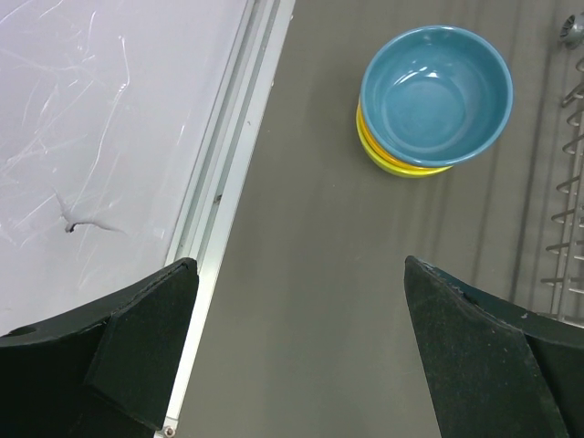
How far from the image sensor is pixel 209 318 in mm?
367

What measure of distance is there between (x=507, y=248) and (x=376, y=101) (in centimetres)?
19.7

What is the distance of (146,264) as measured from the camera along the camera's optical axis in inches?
15.67

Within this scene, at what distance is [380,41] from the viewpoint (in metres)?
0.416

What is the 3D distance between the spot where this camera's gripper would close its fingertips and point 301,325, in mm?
224

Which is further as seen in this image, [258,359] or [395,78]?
[258,359]

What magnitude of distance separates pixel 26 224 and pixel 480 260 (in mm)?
387

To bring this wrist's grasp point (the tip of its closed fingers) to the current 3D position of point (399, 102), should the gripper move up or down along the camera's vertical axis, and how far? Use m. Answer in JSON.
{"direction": "up", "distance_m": 0.124}

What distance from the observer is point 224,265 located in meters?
0.378

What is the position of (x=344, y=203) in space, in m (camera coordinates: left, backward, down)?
(-0.050, -0.378, -0.017)

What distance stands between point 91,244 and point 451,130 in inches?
13.02

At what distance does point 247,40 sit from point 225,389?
1.354 feet

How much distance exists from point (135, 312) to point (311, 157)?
1.045 feet

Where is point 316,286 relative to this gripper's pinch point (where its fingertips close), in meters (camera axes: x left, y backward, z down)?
(-0.019, -0.213, 0.049)

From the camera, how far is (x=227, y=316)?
1.200 ft

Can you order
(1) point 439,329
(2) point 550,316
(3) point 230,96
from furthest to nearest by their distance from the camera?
1. (3) point 230,96
2. (2) point 550,316
3. (1) point 439,329

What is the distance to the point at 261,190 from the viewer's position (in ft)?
1.285

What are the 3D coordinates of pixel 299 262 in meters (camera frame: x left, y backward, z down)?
(-0.003, -0.370, 0.044)

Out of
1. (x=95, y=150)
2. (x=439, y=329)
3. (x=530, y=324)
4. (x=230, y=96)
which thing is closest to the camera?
(x=530, y=324)

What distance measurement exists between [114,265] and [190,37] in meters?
0.253

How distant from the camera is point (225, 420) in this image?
344mm

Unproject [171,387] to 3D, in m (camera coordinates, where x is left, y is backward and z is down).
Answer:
(0.043, -0.121, 0.057)

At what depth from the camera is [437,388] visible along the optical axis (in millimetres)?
112

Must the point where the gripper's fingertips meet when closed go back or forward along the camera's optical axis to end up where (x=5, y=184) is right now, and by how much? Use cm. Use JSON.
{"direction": "forward", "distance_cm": 7.6}

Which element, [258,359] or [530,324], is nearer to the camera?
[530,324]

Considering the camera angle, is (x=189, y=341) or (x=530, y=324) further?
(x=189, y=341)

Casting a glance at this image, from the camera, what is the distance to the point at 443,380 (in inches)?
4.25
